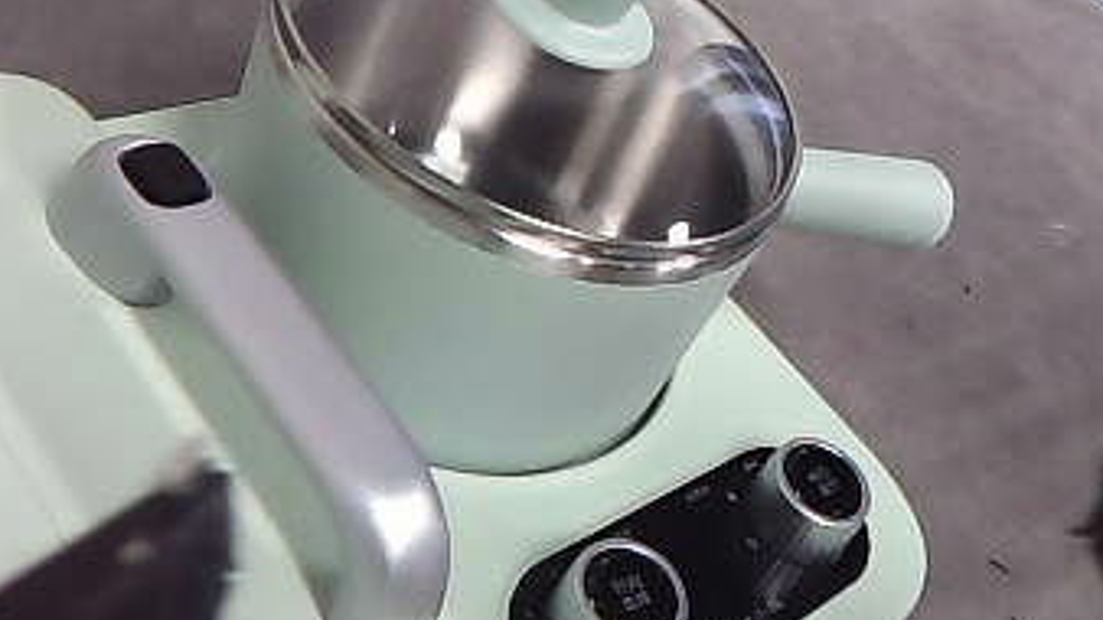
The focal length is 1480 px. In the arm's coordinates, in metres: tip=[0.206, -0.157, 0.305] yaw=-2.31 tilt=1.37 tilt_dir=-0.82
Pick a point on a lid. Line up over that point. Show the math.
Lid: pixel (533, 66)
Spot straight below the gripper: below the image
Offset right in the image ≈ 0.002 m
Offset up in the image ≈ 0.265 m
Image right, in the arm's axes = (cos(yaw), sin(yaw)) = (cos(-2.31), sin(-2.31)) = (-0.674, -0.739)
Image up, in the arm's axes = (-sin(yaw), cos(yaw)) = (0.739, -0.674)
Move = offset right × image right + offset up × image up = 0.002 × (-0.674, -0.739) + 0.265 × (0.739, -0.674) = (0.194, -0.180) m
New position = tip + move = (0.206, -0.157) + (0.194, -0.180) = (0.400, -0.337) m
Distance to move = √(0.194² + (-0.180)²) = 0.265 m
Lined up before moving (within 0.02 m)? 0.265 ≥ 0.02, so no
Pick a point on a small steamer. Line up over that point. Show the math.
Small steamer: pixel (468, 295)
Spot straight below the gripper: below the image
Offset right in the image ≈ 0.000 m
Offset up in the image ≈ 0.202 m
Image right, in the arm's axes = (cos(yaw), sin(yaw)) = (cos(-2.31), sin(-2.31)) = (-0.674, -0.739)
Image up, in the arm's axes = (-sin(yaw), cos(yaw)) = (0.739, -0.674)
Move = offset right × image right + offset up × image up = 0.000 × (-0.674, -0.739) + 0.202 × (0.739, -0.674) = (0.149, -0.136) m
New position = tip + move = (0.206, -0.157) + (0.149, -0.136) = (0.355, -0.293) m
Distance to move = √(0.149² + (-0.136)²) = 0.202 m
Lined up before moving (within 0.02 m)? 0.202 ≥ 0.02, so no
